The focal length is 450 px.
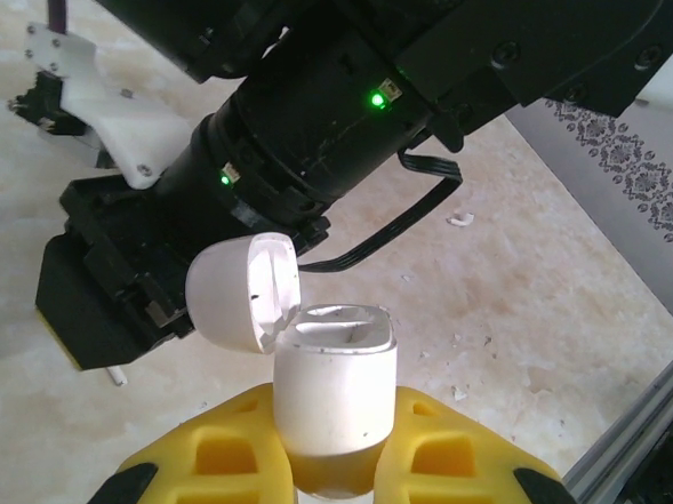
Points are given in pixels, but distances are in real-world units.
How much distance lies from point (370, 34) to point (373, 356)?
9.7 centimetres

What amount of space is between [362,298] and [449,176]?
23.5 cm

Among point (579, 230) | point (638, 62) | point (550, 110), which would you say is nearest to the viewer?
point (638, 62)

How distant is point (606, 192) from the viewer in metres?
0.756

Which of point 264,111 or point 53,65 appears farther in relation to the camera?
point 53,65

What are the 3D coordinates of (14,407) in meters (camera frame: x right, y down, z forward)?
(-0.176, 0.085, 0.240)

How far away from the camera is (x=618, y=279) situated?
641 millimetres

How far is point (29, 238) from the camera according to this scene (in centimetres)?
29.4

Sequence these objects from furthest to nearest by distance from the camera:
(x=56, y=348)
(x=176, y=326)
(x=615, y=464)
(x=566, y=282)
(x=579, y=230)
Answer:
(x=579, y=230)
(x=566, y=282)
(x=615, y=464)
(x=56, y=348)
(x=176, y=326)

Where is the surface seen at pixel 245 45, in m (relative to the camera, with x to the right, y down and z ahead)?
(-0.027, -0.061, 0.132)

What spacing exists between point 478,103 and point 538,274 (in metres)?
0.480

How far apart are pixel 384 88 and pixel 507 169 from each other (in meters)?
0.596

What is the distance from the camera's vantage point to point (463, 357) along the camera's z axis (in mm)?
415

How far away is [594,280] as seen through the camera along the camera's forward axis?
0.606 meters

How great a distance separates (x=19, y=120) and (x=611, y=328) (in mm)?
656

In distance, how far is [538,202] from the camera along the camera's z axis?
2.167 ft

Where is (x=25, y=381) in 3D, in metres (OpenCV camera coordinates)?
(-0.176, 0.073, 0.249)

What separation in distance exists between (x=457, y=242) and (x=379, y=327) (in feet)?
1.500

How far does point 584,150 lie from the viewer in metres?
0.772

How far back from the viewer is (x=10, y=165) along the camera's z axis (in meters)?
0.317

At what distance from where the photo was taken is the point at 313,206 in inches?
6.61

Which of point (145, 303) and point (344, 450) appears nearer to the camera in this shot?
point (344, 450)

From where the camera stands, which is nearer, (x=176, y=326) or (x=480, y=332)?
(x=176, y=326)
